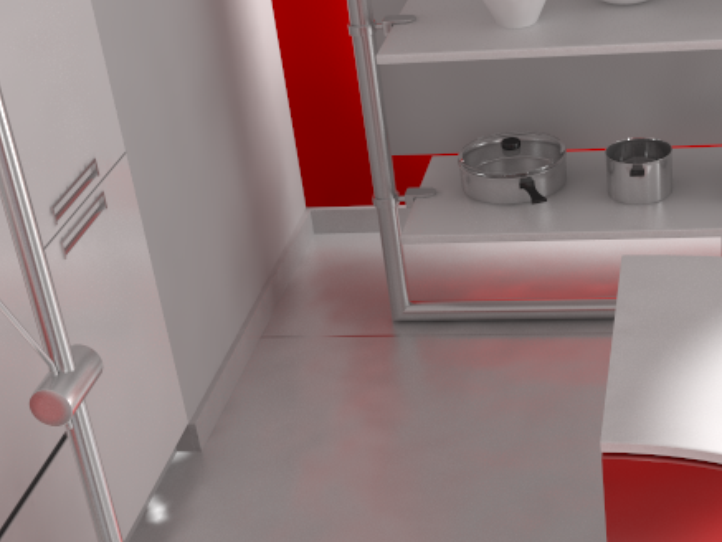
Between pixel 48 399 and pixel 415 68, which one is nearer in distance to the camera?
pixel 48 399

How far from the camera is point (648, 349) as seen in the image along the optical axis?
2389mm

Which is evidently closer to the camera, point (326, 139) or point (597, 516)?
point (597, 516)

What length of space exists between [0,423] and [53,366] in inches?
90.9

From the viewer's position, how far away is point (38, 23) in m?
3.10

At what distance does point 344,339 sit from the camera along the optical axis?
434 cm

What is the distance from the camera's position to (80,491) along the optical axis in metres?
3.23

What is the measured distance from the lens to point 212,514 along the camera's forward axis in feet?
12.0

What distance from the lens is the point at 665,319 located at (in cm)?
247

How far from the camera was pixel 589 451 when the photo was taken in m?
3.66

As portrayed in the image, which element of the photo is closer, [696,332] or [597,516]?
[696,332]

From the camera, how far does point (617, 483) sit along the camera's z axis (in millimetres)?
2204

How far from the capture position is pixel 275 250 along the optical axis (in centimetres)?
464

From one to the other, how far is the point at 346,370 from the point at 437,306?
0.35 meters

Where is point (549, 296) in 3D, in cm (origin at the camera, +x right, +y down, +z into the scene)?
(57, 8, 440)

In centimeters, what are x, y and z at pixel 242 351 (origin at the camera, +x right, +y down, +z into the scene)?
(-34, 23, 425)

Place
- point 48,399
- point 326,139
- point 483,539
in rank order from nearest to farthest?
point 48,399, point 483,539, point 326,139

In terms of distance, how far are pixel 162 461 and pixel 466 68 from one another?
147 centimetres

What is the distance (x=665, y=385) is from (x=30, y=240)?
1.77 m

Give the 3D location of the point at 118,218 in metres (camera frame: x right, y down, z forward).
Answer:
(-0.56, -0.12, 3.46)

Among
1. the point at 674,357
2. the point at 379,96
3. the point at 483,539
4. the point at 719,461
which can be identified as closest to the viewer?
the point at 719,461

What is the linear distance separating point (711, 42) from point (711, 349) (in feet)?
4.51

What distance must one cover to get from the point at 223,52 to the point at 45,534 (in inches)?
65.4
